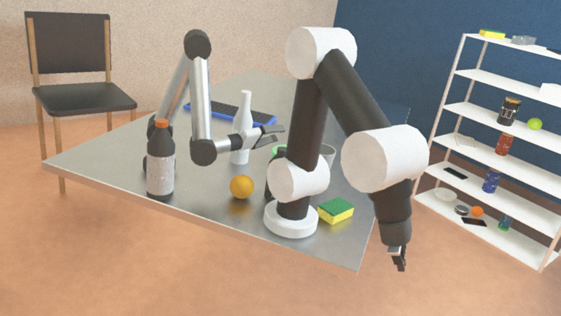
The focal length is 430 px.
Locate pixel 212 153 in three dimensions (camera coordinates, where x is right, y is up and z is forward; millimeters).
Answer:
(-176, 11, 1109)

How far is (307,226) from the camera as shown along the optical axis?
103.8cm

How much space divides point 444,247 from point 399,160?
181.8 cm

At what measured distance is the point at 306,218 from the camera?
1066mm

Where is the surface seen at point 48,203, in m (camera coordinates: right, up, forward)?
(-1.170, -0.229, 2.154)

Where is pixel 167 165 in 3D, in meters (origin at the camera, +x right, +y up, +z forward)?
(-0.283, -0.018, 1.071)

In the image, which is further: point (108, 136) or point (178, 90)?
point (108, 136)

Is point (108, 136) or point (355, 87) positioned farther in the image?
point (108, 136)

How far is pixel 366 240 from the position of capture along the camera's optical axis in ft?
3.541

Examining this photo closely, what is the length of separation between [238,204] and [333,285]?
95.7 centimetres

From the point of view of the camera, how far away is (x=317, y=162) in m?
1.011

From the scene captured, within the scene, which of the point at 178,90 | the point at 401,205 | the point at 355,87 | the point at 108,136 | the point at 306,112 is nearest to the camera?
the point at 401,205

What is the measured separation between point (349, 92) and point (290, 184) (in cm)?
27.9

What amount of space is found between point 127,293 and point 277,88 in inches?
46.18

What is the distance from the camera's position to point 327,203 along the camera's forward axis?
3.778 feet

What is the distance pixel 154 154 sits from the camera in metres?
1.050

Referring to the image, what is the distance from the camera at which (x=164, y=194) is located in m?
1.104

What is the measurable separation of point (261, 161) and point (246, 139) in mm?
224

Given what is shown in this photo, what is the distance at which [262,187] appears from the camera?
48.90 inches

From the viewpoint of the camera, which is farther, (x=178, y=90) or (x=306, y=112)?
(x=178, y=90)

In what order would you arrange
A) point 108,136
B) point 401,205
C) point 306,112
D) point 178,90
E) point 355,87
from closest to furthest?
point 401,205 < point 355,87 < point 306,112 < point 178,90 < point 108,136

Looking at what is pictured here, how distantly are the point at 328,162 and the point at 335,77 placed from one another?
465 millimetres

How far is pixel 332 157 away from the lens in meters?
1.253
